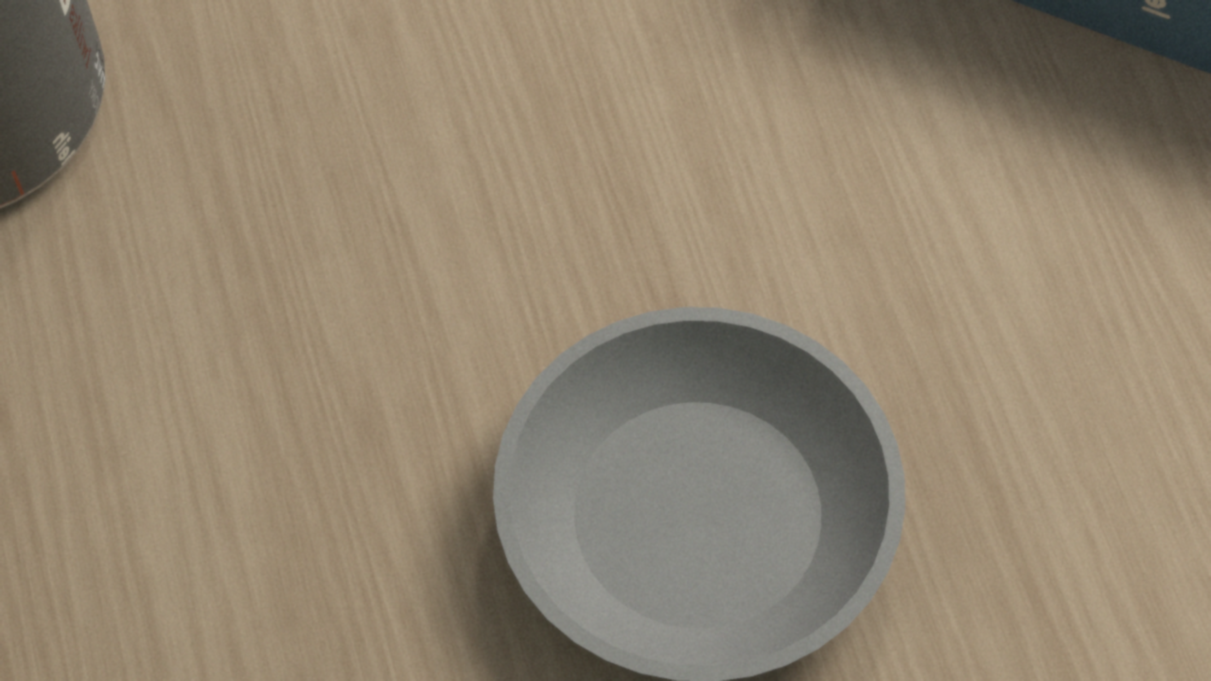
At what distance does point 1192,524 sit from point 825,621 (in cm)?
7.8

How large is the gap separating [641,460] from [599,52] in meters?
0.098

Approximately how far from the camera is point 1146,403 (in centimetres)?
48.5

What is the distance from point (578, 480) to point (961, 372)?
0.261 ft

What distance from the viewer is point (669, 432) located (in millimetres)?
478

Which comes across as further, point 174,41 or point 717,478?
point 174,41

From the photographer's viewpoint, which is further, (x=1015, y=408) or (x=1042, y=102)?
(x=1042, y=102)

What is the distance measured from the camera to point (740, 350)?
1.570 feet

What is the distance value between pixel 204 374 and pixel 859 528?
0.436 ft

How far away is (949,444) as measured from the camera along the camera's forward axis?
481mm

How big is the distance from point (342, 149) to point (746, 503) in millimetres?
117

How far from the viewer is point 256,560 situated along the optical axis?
1.545ft

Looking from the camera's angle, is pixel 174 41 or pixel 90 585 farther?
pixel 174 41

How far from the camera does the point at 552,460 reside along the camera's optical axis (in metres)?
0.471

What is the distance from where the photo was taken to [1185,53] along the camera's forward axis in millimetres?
518

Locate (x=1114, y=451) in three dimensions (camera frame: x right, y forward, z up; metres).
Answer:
(0.099, 0.480, -0.022)

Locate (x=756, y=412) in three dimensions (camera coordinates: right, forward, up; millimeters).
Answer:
(29, 480, -14)

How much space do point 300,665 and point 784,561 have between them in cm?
9.3

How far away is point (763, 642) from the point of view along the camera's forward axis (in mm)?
452

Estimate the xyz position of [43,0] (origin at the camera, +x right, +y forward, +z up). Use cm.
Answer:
(-10.7, 47.2, 6.5)

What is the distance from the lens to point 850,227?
504mm
